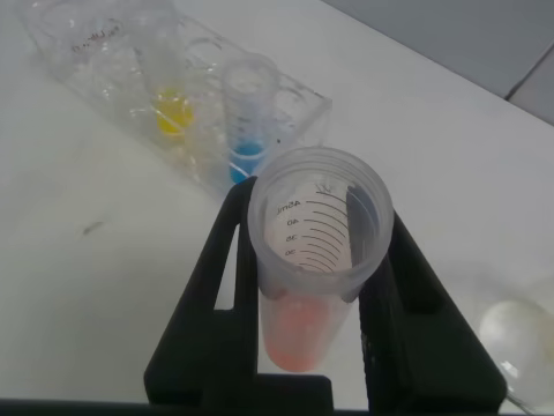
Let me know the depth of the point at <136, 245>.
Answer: Roughly 27.6 cm
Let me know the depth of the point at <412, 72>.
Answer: Roughly 37.5 cm
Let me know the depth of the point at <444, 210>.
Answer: Roughly 30.4 cm
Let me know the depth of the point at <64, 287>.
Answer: Roughly 25.9 cm
